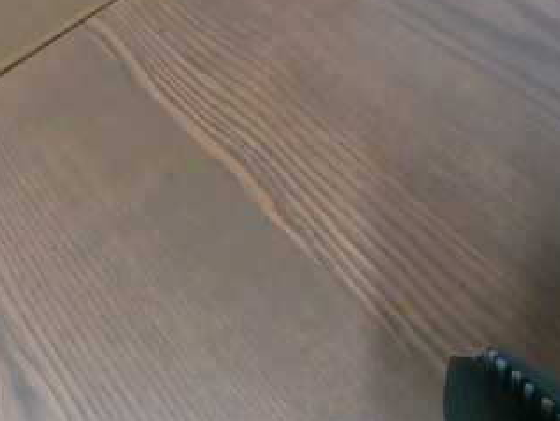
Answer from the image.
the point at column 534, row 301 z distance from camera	36.2 cm
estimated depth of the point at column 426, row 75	44.2 cm
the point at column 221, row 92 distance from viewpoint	44.3 cm
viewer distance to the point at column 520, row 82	43.6 cm
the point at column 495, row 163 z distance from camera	40.6 cm
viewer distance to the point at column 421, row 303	36.4 cm
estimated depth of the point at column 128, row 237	39.0 cm
